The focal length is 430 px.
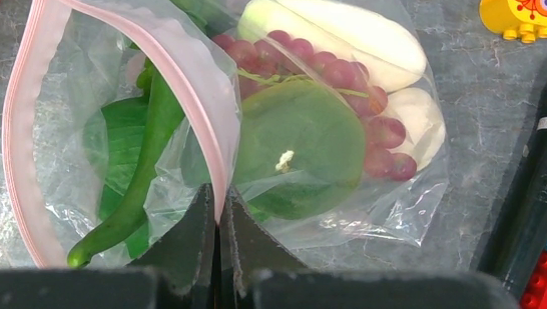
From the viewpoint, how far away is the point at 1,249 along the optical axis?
29.0 cm

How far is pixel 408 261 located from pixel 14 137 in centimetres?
29.3

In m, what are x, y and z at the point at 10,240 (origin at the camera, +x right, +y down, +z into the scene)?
(-0.188, 0.062, 0.291)

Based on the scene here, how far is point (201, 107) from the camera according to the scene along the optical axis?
0.429ft

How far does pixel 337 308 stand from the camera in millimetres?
33

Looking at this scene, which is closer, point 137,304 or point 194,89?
point 137,304

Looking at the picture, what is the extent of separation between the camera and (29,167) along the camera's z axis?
0.193 meters

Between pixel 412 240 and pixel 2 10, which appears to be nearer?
pixel 2 10

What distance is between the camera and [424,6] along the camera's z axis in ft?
1.171

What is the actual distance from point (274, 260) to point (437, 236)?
0.305 m

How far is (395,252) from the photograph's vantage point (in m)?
0.351

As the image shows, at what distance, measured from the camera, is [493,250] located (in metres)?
0.354

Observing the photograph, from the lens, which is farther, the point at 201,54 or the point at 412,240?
the point at 412,240

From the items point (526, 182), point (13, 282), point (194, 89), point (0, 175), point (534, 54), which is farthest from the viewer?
point (534, 54)

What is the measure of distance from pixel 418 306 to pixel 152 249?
6.5 centimetres

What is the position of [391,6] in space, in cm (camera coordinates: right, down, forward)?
(9.2, -11.7, 34.9)

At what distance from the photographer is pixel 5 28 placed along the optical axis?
0.290m

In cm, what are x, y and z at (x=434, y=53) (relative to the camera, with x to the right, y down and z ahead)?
(12.7, -8.1, 35.8)

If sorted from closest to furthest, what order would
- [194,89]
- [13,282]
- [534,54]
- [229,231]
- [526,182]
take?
[13,282] → [229,231] → [194,89] → [526,182] → [534,54]

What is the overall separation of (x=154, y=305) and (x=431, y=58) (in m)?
0.362

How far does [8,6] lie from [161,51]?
0.235 metres

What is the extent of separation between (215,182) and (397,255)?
25.8 cm

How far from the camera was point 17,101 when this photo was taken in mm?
175
